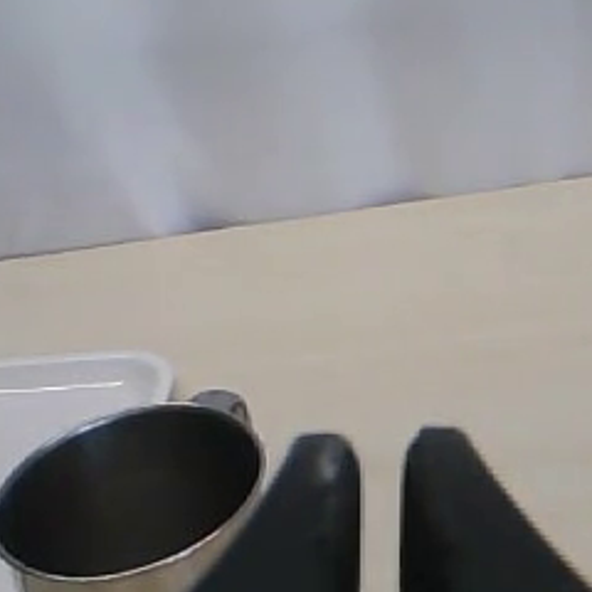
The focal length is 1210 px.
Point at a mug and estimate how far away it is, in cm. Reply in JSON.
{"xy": [112, 519], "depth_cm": 40.8}
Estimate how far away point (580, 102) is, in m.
0.71
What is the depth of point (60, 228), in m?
0.73
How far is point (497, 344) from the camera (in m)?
0.57
